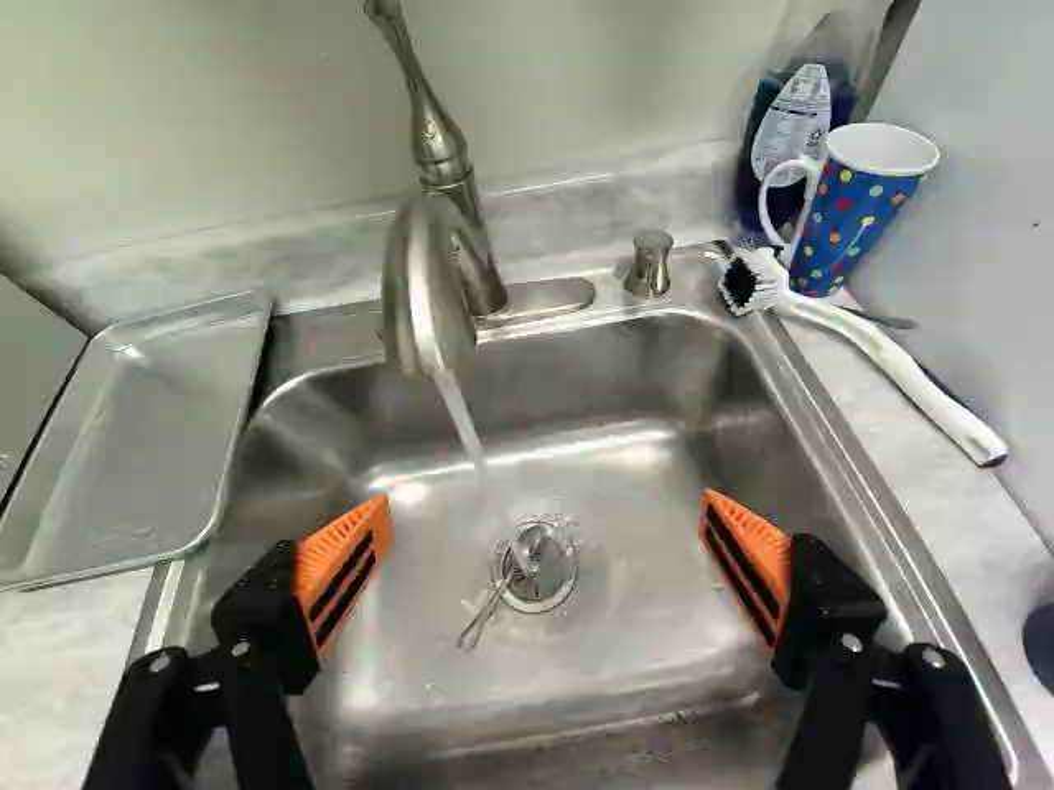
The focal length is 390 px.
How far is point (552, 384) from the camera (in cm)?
50.6
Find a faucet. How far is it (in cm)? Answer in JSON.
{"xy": [433, 297], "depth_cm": 20.5}
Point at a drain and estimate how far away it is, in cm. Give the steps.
Pixel: (539, 591)
Opposite edges: (503, 600), (567, 536)
Size in pixels = sqrt((567 - 503)^2 + (600 - 536)^2) = 91 px
Actual size: about 11.5 cm
Distance from the camera = focal length * actual size / size in pixels = 390 * 11.5 / 91 = 49.3 cm
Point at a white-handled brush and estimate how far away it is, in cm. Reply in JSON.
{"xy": [755, 283], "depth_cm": 38.9}
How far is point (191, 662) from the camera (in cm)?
10.3
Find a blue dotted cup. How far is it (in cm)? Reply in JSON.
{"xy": [873, 171], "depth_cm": 31.0}
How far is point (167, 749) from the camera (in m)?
0.09
